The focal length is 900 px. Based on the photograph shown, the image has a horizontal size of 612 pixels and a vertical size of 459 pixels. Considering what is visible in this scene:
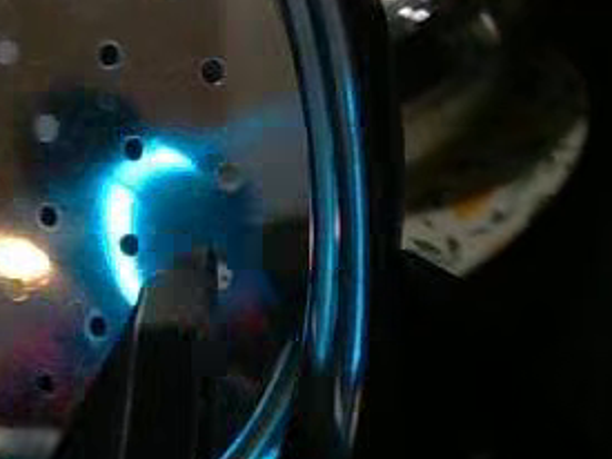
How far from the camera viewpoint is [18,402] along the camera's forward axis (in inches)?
6.13

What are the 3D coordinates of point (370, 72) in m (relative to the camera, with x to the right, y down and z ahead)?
(0.005, -0.014, 0.077)

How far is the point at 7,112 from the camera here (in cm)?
15.0

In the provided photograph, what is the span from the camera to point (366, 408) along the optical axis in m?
0.08

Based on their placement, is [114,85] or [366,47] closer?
[366,47]

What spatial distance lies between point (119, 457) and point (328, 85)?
0.116ft

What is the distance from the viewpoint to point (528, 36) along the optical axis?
30.2 centimetres

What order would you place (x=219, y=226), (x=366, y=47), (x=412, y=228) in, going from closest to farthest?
1. (x=366, y=47)
2. (x=219, y=226)
3. (x=412, y=228)

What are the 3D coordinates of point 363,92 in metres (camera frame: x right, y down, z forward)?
(0.005, -0.012, 0.077)

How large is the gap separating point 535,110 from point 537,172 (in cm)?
2.5

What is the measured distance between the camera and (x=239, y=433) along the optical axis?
0.12 metres

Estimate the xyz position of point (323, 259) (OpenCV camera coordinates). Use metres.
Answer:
(0.001, 0.003, 0.081)

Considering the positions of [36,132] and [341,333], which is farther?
[36,132]

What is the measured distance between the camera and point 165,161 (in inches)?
5.41

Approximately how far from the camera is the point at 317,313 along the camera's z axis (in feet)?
0.27

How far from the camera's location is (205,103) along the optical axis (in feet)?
0.43

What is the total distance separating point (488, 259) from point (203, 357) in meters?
0.22

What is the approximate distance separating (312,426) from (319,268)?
0.046 feet

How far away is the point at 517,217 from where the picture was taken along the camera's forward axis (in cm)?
29.3

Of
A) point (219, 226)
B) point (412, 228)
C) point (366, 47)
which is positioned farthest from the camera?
point (412, 228)

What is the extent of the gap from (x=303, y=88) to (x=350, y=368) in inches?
0.98

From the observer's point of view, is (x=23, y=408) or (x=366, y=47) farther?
(x=23, y=408)
